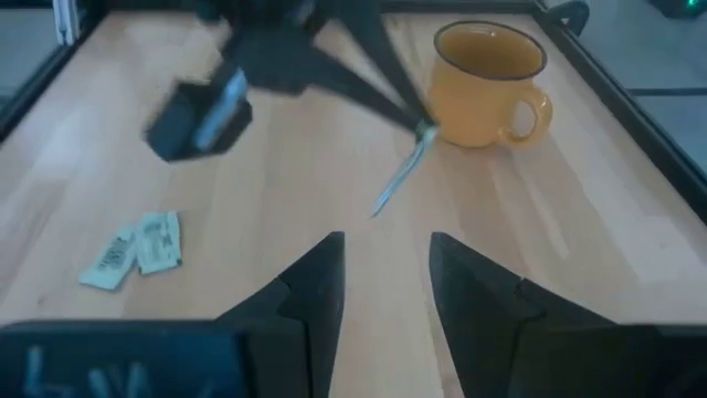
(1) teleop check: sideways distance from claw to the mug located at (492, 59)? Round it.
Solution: 0.14 metres to the right.
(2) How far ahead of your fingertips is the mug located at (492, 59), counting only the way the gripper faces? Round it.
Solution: 0.32 metres.
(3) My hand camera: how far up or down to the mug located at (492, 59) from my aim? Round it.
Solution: 0.06 metres up.
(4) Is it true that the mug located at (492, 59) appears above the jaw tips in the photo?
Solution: Yes.
